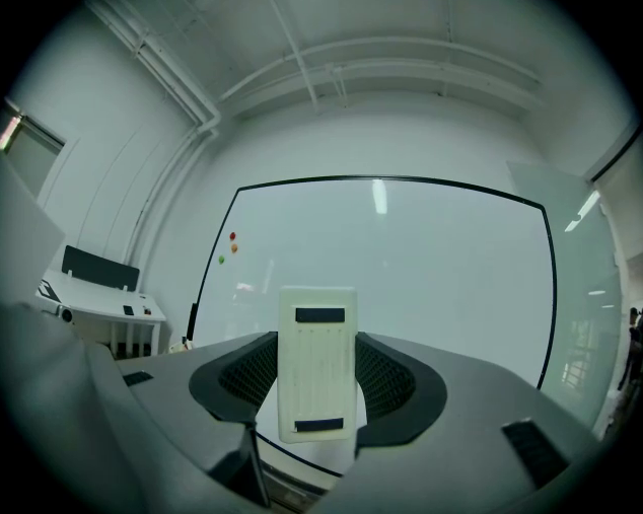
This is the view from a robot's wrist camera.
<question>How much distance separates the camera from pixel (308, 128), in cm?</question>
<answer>111.3 centimeters, roughly.</answer>
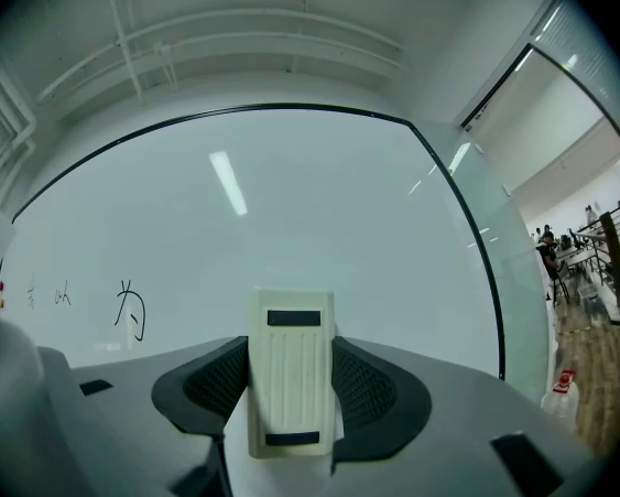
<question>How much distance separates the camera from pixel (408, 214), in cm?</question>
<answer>17.1 centimeters, roughly.</answer>
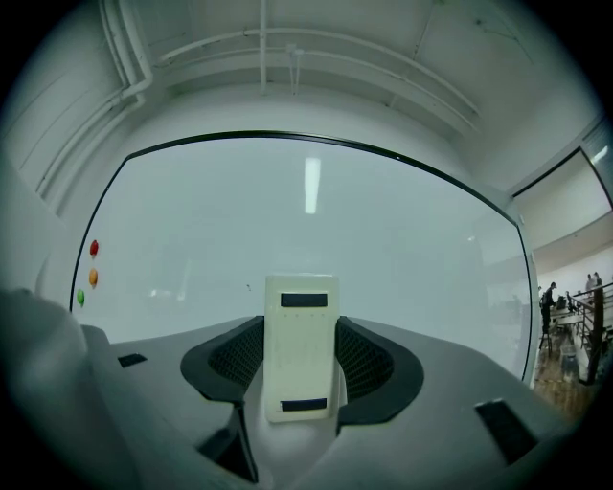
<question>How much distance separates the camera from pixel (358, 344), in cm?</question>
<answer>6.4 centimeters, roughly.</answer>
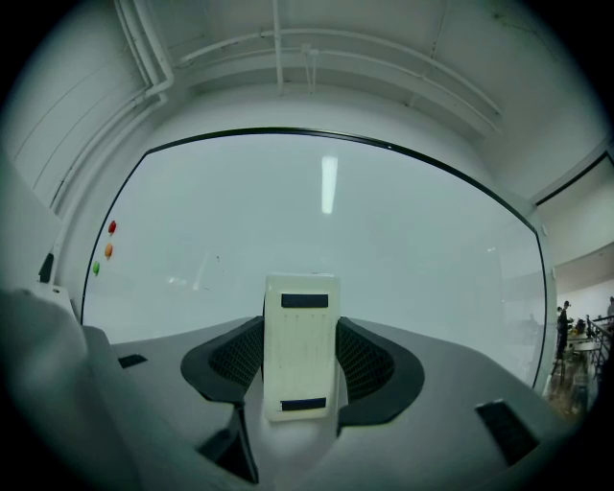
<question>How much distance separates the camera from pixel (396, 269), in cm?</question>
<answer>12.2 centimeters, roughly.</answer>
